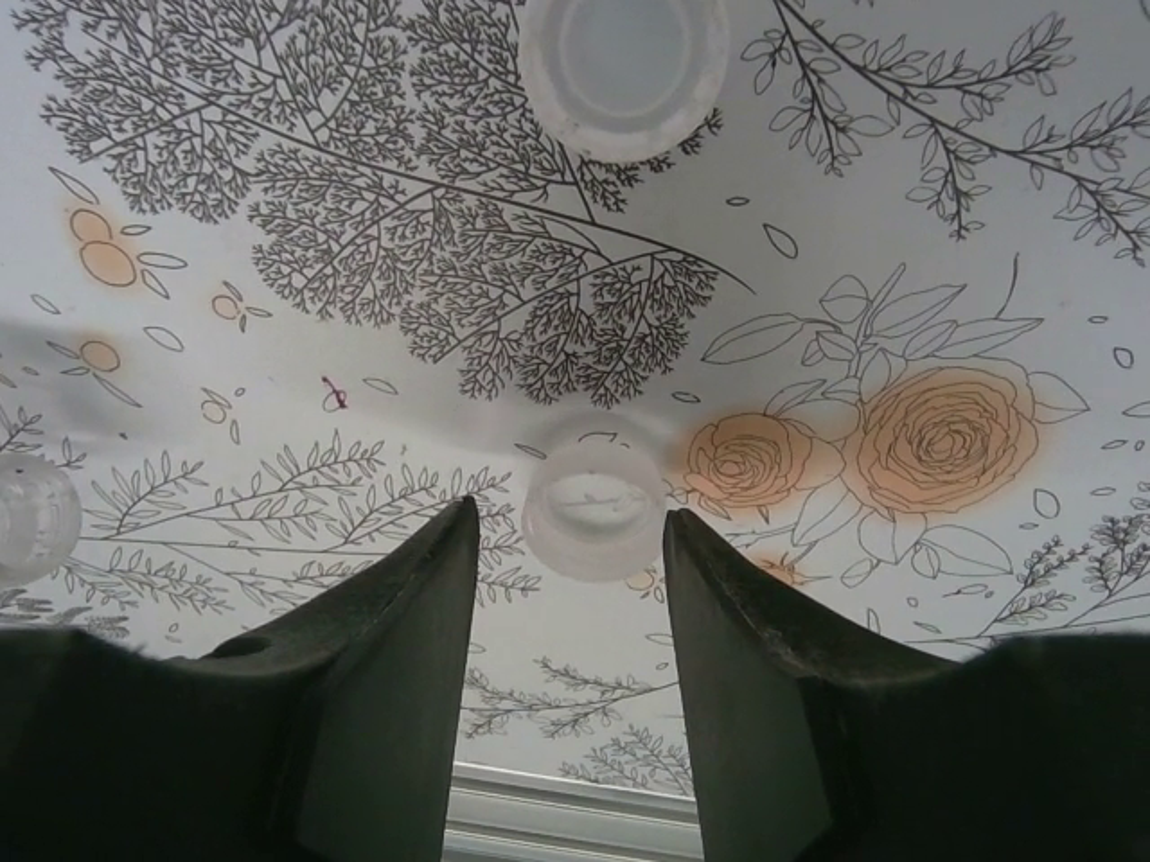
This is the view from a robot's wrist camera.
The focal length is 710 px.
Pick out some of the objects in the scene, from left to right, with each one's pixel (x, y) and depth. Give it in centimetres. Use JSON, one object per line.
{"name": "clear plastic cup", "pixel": [40, 509], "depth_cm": 18.6}
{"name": "clear plastic cup", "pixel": [593, 510], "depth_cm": 16.4}
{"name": "clear plastic cup", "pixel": [619, 81], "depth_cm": 11.8}

